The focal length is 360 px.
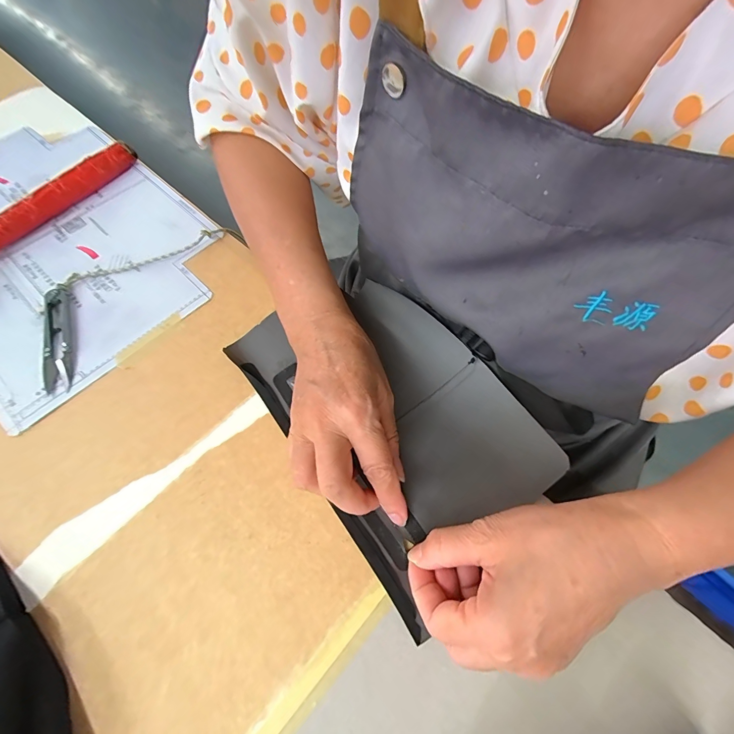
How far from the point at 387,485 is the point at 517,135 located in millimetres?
206

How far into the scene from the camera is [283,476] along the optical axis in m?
0.274

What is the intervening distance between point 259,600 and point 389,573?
8.8 centimetres

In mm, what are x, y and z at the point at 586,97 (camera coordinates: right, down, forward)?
(101, -123, 165)

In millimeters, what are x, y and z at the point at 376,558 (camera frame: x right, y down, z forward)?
(7, 131, 247)

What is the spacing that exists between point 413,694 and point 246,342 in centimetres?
27.9

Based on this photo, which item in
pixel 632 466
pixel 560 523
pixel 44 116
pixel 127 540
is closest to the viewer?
pixel 560 523

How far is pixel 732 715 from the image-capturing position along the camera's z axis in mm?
217

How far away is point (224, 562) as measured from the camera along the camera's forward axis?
0.250 m

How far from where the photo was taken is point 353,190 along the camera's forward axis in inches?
10.16

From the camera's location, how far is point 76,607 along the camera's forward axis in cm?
23.7

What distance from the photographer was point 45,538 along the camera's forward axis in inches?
9.86

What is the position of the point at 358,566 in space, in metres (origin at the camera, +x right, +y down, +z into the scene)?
(-0.006, 0.138, 0.250)

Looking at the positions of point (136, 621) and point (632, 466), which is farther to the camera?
point (632, 466)

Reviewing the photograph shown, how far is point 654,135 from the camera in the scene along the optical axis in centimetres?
15.0

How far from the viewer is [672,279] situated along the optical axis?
175 millimetres

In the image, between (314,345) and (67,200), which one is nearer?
(314,345)

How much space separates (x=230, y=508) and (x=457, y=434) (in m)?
0.181

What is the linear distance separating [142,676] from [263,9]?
41.5 centimetres

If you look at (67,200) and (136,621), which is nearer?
(136,621)

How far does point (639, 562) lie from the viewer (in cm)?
17.0

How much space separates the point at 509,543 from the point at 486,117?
0.687 feet

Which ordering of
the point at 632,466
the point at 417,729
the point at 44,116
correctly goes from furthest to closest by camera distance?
the point at 44,116 > the point at 632,466 > the point at 417,729
